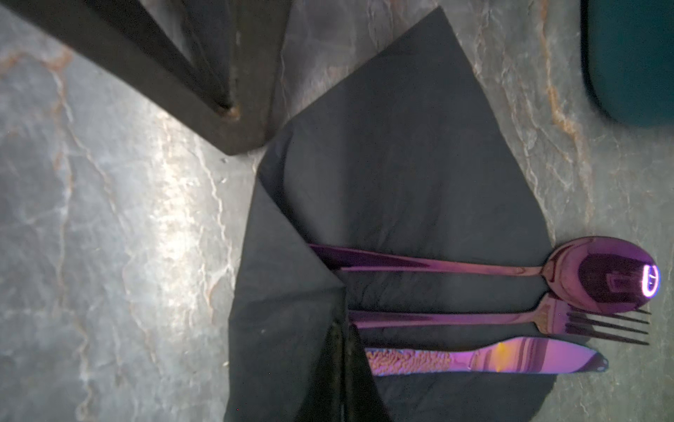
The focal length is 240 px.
Q: which is deeper the spot at (218, 99) or the spot at (328, 166)
Reply in plain English.
A: The spot at (328, 166) is the more distant one.
Q: Which would the camera see as farther away: the spot at (560, 114) or the spot at (393, 363)? Reply in plain English.
A: Farther: the spot at (560, 114)
Q: Pick the nearer of the spot at (535, 319) and the spot at (337, 135). Reply in plain English.
A: The spot at (337, 135), by the look of it.
Q: How far is the spot at (254, 289) from where the picture was taken (inches)? Reply in plain English.
A: The depth is 3.7 inches.
Q: The spot at (254, 289) to the spot at (535, 319), how far (inches)? Reply in plain English.
A: Best guess: 5.9 inches.
